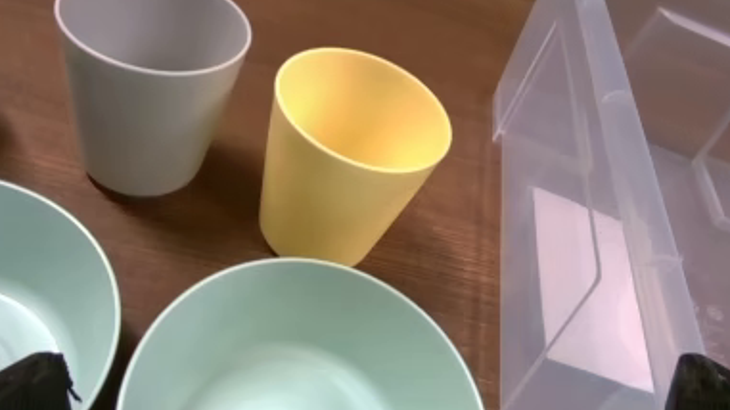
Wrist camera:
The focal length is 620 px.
Prompt: If the two vertical halves of the frame changed places, would the grey cup at [156, 35] be found to the right of the centre line?
1) yes
2) no
Response: 1

Prompt: If the grey cup at [156, 35] drifted to the left in the image and the yellow cup at [361, 131] didn't move, would the two get closer horizontally?
1) no
2) yes
Response: 1

